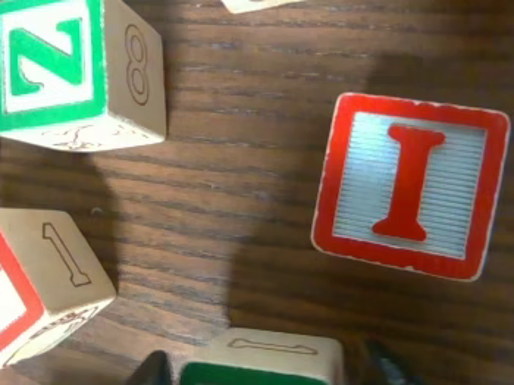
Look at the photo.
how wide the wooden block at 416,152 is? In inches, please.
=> around 1.2 inches
